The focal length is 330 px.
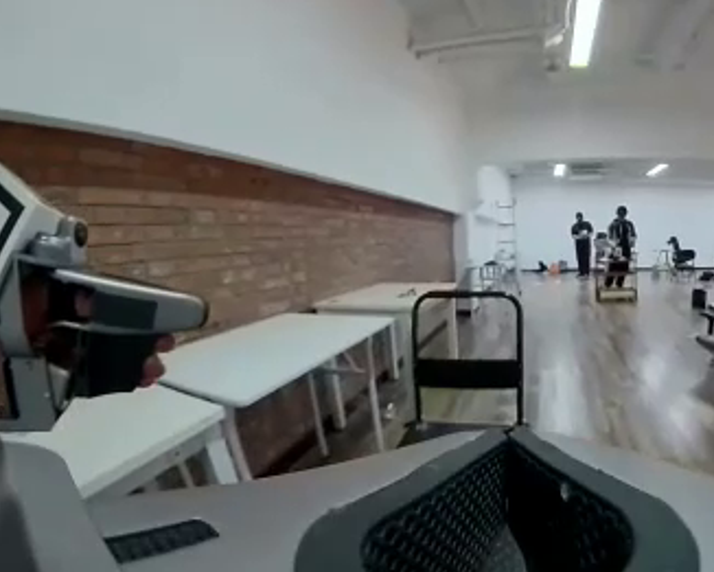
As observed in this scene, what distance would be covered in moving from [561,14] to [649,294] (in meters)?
4.78

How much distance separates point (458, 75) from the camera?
3575 millimetres

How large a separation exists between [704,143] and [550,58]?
2404 mm

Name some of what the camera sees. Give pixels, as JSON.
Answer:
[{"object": "hall", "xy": [605, 239]}]

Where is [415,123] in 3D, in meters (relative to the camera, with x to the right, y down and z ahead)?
(0.424, -1.414, 2.732)

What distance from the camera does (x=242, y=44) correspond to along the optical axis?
125.0 centimetres

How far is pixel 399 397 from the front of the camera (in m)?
2.30

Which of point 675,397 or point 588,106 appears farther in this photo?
point 588,106

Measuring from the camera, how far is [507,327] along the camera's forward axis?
11.830ft

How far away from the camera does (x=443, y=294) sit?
4.799 ft

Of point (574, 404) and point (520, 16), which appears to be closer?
point (574, 404)

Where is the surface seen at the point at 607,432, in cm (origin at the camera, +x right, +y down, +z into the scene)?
(124.3, 83.0, 132.6)

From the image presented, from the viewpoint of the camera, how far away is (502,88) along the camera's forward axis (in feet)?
12.21

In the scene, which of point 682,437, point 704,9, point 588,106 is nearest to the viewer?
point 682,437

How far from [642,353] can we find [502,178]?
166.23 inches

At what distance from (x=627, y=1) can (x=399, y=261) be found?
133.17 inches

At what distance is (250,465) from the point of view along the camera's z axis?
1.50 m

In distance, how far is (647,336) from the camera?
2.43m
